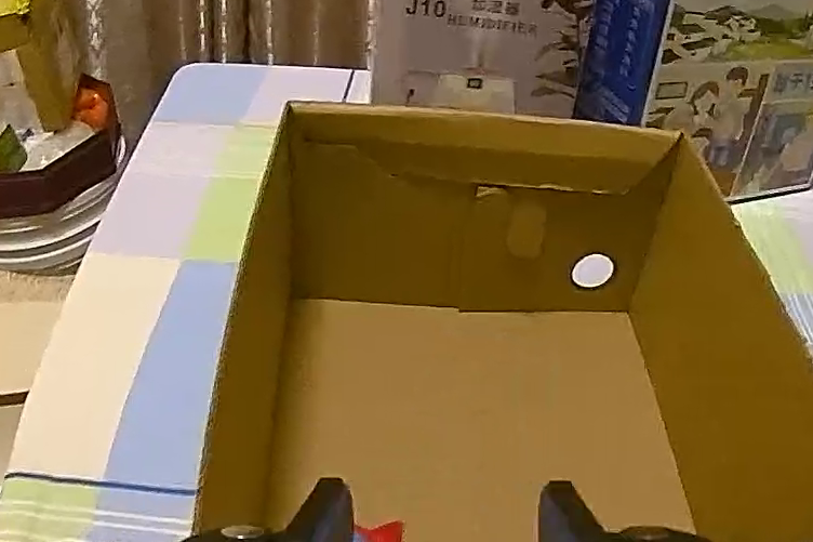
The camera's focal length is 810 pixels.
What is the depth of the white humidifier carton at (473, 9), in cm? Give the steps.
True size ≈ 13.3 cm
Opposite edges: (372, 1), (589, 20)
Size in the image = √((589 - 372)² + (20 - 1)²) = 218 px
Depth = focal length × true size / size in the image = 810 × 13.3 / 218 = 49.4 cm
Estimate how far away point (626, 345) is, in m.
0.469
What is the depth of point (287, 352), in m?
0.436
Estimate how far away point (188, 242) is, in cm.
50.1
